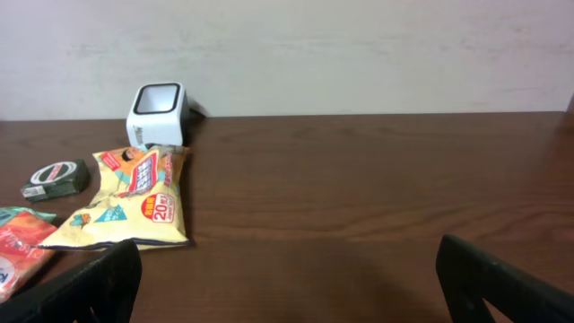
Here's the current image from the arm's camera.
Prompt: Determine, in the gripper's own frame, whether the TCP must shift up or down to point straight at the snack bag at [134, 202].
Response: Down.

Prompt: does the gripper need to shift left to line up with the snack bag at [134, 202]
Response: Yes.

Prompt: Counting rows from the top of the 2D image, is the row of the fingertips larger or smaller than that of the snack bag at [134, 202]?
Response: Larger.

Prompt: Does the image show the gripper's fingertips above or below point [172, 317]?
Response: Above.

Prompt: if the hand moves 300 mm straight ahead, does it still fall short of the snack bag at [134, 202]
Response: No.

